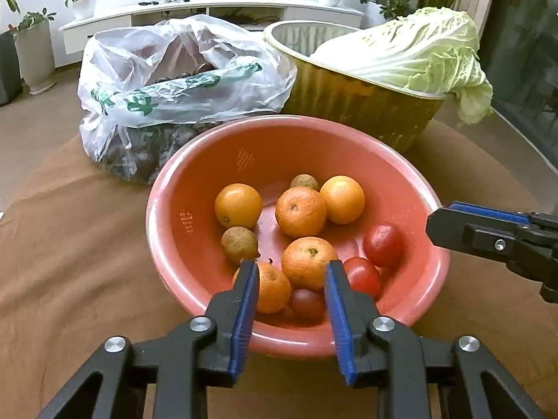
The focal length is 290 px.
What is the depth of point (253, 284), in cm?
10.4
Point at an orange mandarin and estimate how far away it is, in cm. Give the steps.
Location: (272, 287)
Edges: (274, 265), (274, 313)
Apparent size = 313 − 265 = 48 px
Real size ≈ 3.2 cm
Depth = focal length × real size ÷ apparent size = 290 × 3.2 ÷ 48 = 19.3 cm
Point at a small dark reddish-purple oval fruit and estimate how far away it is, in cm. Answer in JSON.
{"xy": [307, 303], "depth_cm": 18.9}
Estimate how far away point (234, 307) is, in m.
0.09
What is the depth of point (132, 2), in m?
1.40
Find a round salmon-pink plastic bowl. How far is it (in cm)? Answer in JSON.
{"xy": [207, 159], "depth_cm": 23.1}
